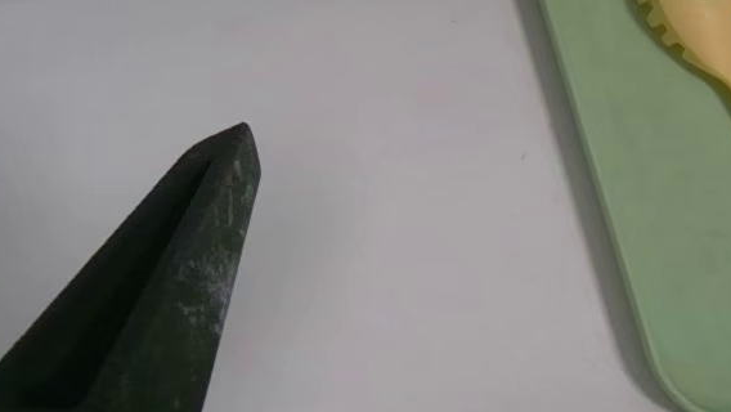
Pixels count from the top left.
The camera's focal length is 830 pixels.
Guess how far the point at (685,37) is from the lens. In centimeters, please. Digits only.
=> 30.4
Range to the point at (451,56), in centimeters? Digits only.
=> 32.3
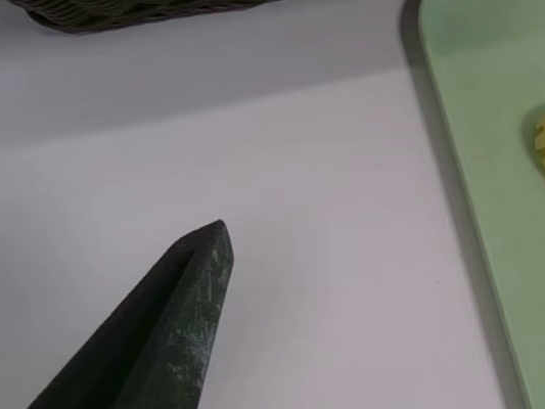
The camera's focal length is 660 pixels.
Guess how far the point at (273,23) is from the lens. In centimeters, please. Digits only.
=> 33.9
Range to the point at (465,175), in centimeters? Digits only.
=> 29.6
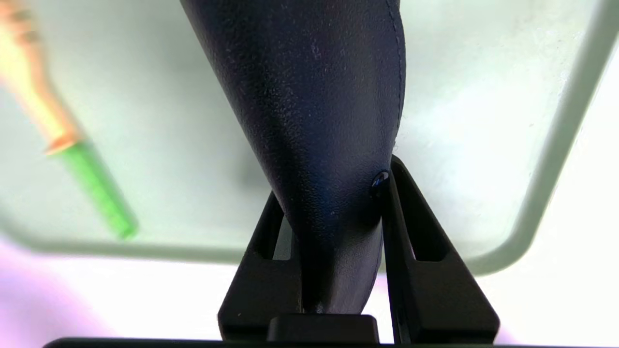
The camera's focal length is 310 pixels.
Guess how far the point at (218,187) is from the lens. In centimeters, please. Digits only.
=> 21.3
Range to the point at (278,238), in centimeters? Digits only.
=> 9.0
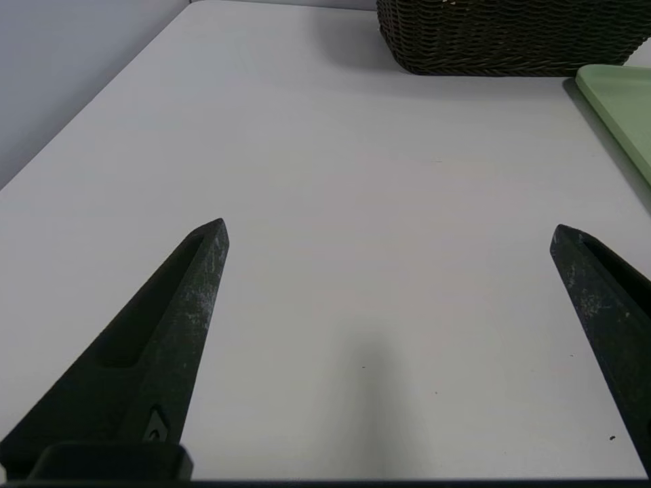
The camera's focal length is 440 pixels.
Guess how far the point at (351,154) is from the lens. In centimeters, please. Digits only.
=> 31.6
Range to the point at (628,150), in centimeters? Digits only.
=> 31.4
